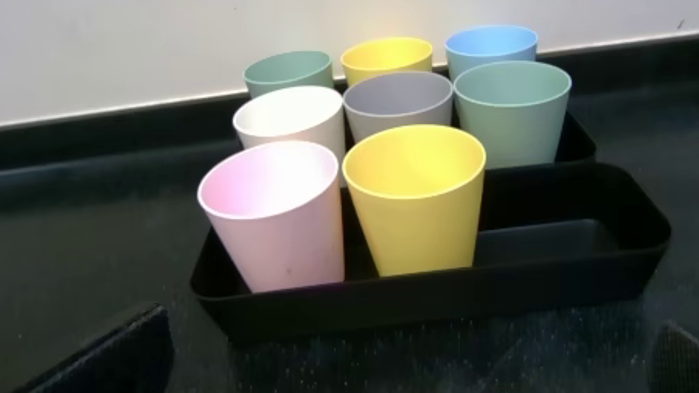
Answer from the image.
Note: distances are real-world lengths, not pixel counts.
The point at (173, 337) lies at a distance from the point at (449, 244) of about 17.5 centimetres.
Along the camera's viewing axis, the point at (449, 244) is 25.5 centimetres out.
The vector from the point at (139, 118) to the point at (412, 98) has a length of 28.4 centimetres.
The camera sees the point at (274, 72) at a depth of 42.2 centimetres.
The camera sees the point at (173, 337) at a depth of 30.8 centimetres.
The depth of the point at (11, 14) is 45.9 centimetres.
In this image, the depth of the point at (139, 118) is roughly 49.6 centimetres.
